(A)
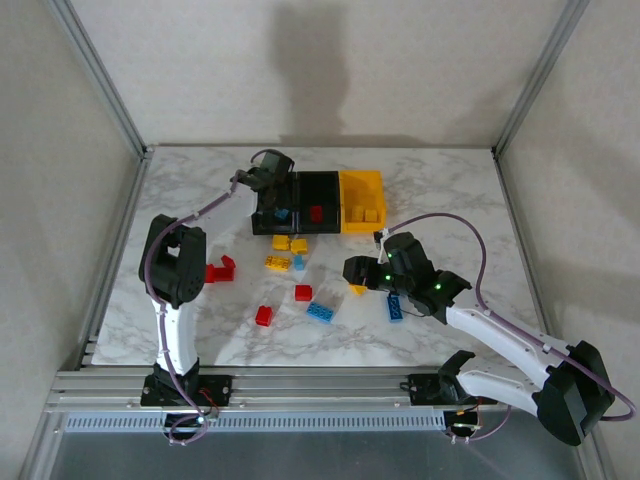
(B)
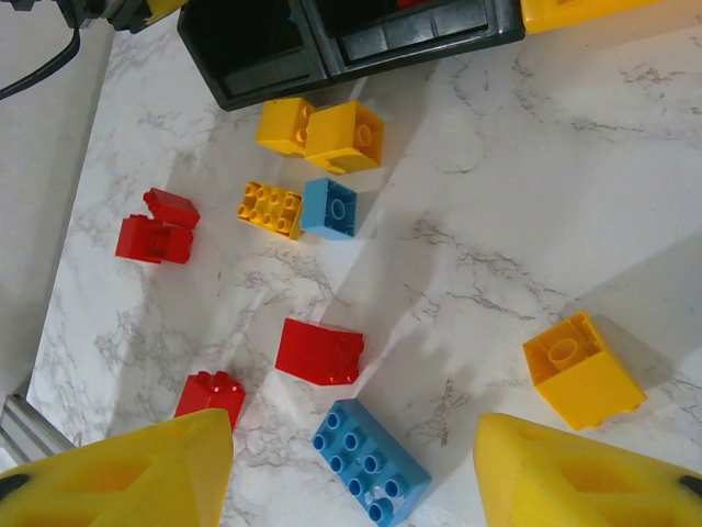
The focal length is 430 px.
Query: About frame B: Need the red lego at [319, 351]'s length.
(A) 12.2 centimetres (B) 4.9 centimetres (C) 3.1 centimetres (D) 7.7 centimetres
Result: (B) 4.9 centimetres
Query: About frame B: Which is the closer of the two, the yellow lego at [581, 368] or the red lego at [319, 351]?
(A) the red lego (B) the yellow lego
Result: (B) the yellow lego
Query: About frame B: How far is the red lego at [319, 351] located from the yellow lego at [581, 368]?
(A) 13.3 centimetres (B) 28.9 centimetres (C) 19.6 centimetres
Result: (A) 13.3 centimetres
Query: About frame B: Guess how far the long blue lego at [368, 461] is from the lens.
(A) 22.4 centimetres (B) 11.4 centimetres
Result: (A) 22.4 centimetres
